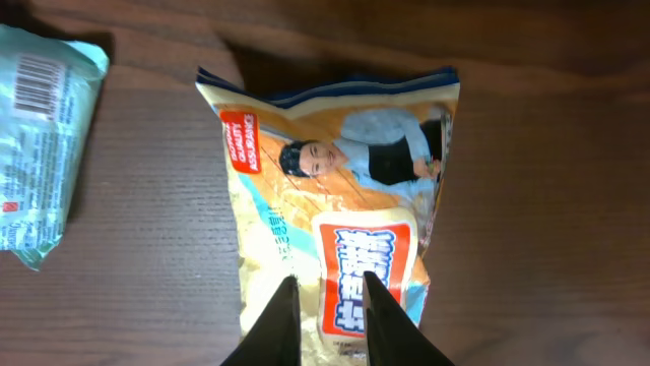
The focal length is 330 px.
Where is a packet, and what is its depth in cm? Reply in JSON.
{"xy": [53, 70], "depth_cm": 14.7}
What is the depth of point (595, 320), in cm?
25.6
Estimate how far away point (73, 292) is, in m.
0.208
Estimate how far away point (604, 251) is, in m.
0.234
